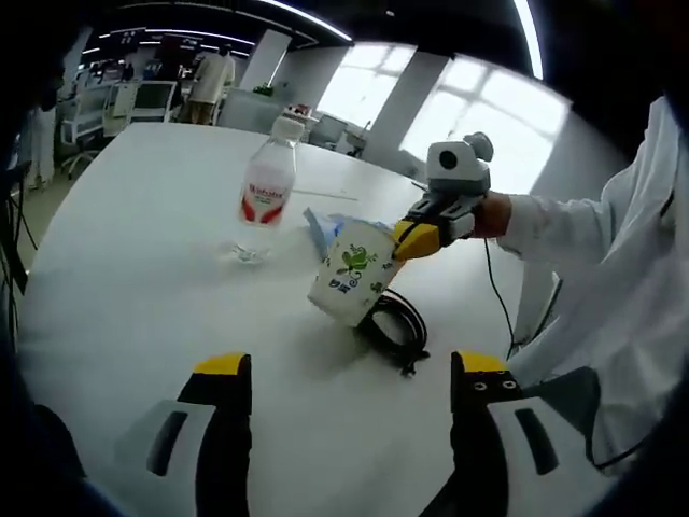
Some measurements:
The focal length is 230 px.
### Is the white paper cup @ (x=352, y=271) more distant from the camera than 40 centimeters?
no

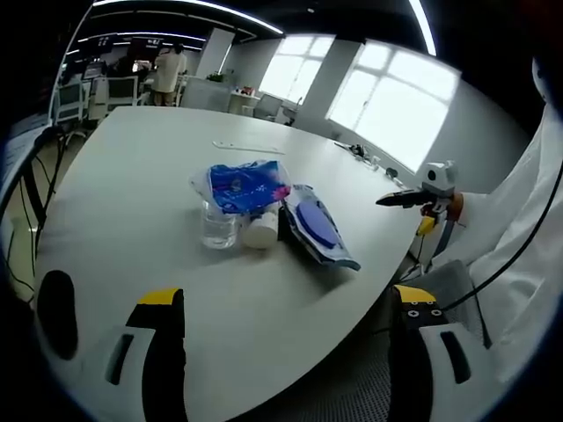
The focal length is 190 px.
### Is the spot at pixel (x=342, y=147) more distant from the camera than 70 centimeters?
yes

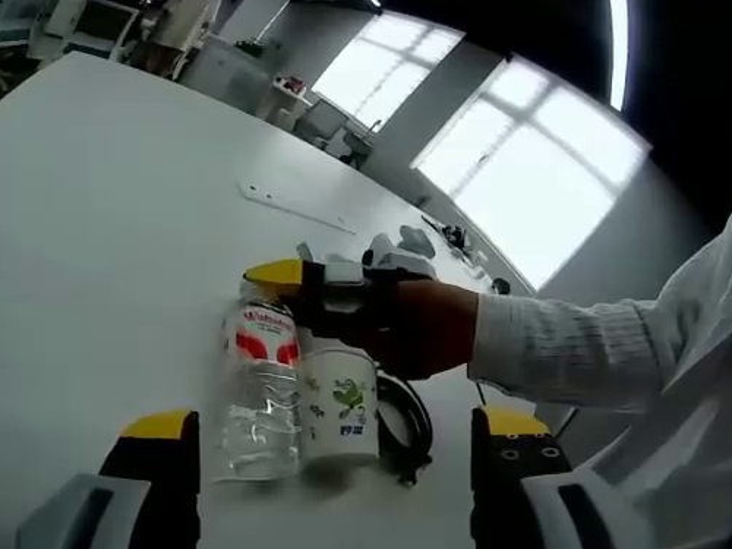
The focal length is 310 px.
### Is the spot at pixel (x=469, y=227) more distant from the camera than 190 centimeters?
yes

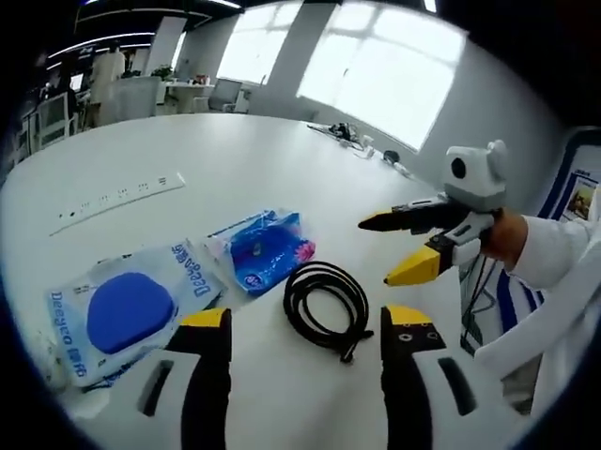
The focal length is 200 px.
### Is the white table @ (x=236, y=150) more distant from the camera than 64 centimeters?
no

